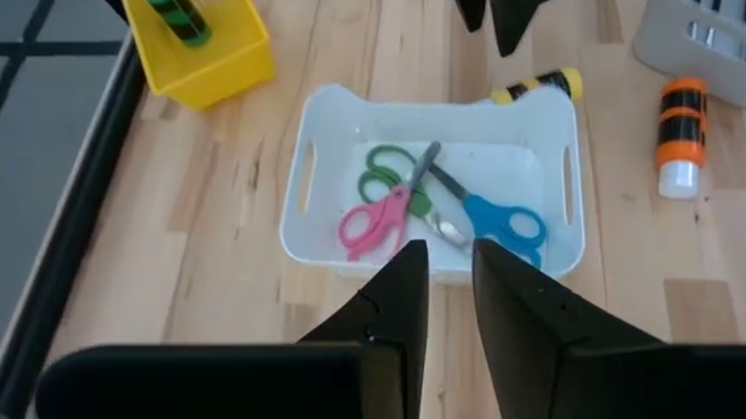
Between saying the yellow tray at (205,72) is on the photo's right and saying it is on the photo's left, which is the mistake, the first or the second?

the first

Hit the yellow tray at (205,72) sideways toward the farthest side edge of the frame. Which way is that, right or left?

right

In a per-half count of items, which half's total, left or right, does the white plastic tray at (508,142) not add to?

left

